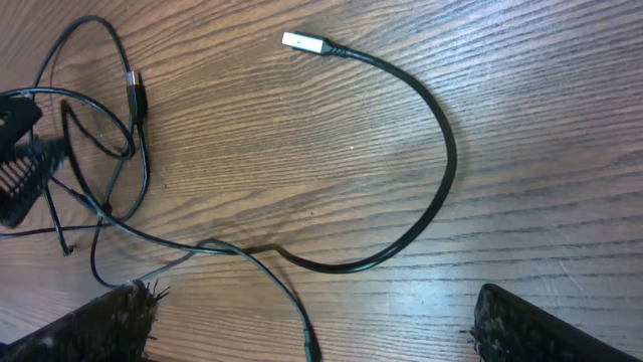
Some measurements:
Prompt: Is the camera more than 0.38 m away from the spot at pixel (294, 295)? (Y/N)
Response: N

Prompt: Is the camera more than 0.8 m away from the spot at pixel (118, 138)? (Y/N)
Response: N

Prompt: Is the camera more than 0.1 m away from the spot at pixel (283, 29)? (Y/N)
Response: Y

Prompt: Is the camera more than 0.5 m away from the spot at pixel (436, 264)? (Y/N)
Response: N

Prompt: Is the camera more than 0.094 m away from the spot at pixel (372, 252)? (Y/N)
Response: Y

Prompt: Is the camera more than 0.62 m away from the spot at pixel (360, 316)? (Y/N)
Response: N

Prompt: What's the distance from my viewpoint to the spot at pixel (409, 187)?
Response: 0.208 m

